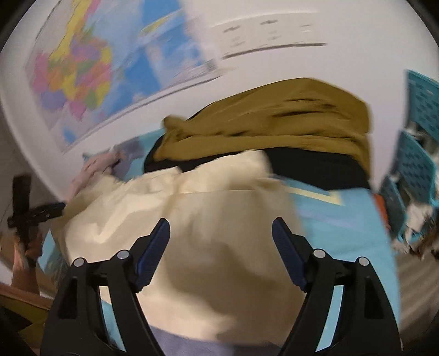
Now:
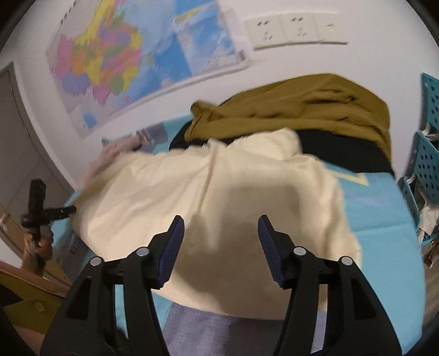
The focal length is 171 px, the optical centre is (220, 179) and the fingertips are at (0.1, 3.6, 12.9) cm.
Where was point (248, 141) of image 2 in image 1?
[212, 166]
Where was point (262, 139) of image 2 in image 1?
[227, 163]
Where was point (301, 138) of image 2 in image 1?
[270, 158]
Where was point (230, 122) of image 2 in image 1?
[198, 141]
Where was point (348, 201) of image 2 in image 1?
[317, 225]
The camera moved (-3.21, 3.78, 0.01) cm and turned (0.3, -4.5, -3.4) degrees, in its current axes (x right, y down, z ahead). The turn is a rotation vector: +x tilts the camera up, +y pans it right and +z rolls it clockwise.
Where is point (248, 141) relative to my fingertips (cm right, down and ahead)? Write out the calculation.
Same point in image 1: (212, 166)
Lens distortion: small
Without the rotation = (212, 166) rotated by (-0.3, 4.5, 3.4) degrees = (226, 167)
Disparity in y = 167 - 141 = 26 px
Pixels from centre = 167 - 179 = -12 px
Depth = (focal length * move down - pixels from centre * move ahead) / disparity = (171 * 3.78 - (-12) * 0.01) / 26 = (646.38 - (-0.12)) / 26 = 646.5 / 26 = 24.9 cm
Right of the camera ~ 4.2 cm
Down from the camera ~ -5.6 cm
From the fingertips = (right, down, depth) - fingertips = (4.2, -5.6, 24.9) - (0.1, 3.6, 12.9) = (4.1, -9.2, 12.0) cm
Between the fingers? no
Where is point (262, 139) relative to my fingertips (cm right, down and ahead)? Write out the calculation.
Same point in image 1: (227, 163)
Lens distortion: small
Without the rotation = (227, 163) rotated by (-0.3, 4.5, 3.4) degrees = (241, 165)
Disparity in y = 165 - 139 = 26 px
Pixels from centre = 165 - 179 = -14 px
Depth = (focal length * move down - pixels from centre * move ahead) / disparity = (171 * 3.78 - (-14) * 0.01) / 26 = (646.38 - (-0.14)) / 26 = 646.52 / 26 = 24.9 cm
Right of the camera ~ 6.4 cm
Down from the camera ~ -6.1 cm
From the fingertips = (right, down, depth) - fingertips = (6.4, -6.1, 24.9) - (0.1, 3.6, 12.9) = (6.3, -9.7, 12.0) cm
Between the fingers? no
